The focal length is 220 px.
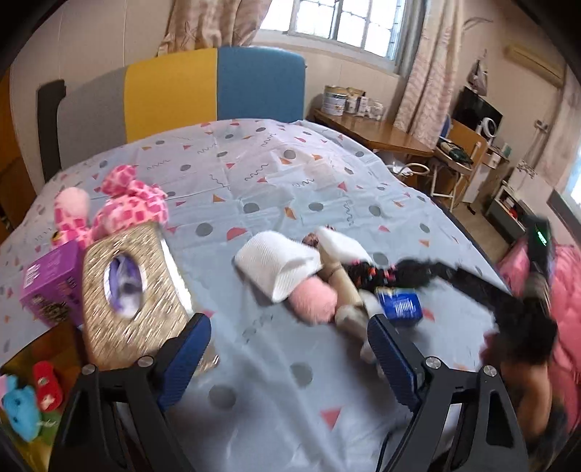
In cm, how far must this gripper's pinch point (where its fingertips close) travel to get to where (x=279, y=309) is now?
17.1

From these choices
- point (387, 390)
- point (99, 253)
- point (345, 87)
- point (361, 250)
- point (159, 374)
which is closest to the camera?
point (159, 374)

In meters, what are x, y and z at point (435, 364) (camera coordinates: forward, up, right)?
(0.065, -0.043, 0.057)

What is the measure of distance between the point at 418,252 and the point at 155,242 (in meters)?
0.463

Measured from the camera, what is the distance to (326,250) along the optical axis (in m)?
0.312

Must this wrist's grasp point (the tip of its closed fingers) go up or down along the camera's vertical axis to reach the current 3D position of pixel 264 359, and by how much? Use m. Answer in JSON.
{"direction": "down", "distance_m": 0.091}

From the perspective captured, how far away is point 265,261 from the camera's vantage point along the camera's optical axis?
11.51 inches

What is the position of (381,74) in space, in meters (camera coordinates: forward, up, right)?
(1.037, 1.205, 0.621)

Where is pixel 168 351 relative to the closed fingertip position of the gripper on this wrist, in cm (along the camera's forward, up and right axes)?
(-5.5, -0.5, -4.9)

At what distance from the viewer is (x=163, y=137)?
58.0cm

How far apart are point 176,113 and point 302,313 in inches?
33.30

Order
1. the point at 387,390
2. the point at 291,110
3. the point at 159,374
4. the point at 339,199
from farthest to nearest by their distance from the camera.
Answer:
the point at 291,110, the point at 339,199, the point at 387,390, the point at 159,374

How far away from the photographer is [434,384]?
0.056 meters

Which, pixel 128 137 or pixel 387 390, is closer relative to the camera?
pixel 387 390

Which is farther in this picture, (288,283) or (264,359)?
(288,283)

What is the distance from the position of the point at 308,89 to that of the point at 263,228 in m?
1.102

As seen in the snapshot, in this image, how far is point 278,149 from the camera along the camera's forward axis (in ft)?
1.731

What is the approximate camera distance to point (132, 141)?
0.632m

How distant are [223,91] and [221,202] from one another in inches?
23.30

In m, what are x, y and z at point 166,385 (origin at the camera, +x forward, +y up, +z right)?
(0.062, -0.048, -0.044)

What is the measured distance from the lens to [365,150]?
27.74 inches

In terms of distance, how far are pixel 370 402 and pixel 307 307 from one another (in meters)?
0.151

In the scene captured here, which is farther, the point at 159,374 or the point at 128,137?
the point at 128,137

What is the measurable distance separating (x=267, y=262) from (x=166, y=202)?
29.5cm

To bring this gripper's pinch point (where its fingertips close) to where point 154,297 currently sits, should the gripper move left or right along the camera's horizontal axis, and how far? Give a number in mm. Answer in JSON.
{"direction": "left", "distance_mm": 117}

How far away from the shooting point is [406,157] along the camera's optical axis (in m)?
0.988

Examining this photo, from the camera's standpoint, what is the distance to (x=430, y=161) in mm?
1370
